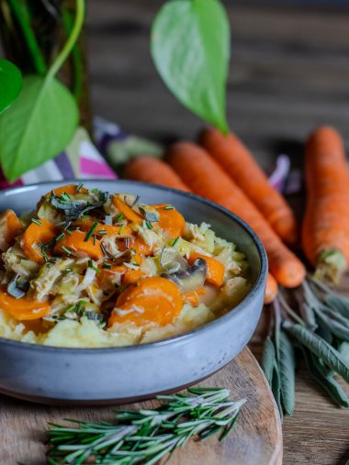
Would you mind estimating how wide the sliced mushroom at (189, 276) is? roughly 1.9 centimetres
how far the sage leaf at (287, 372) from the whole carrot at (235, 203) roughly 20.2 centimetres
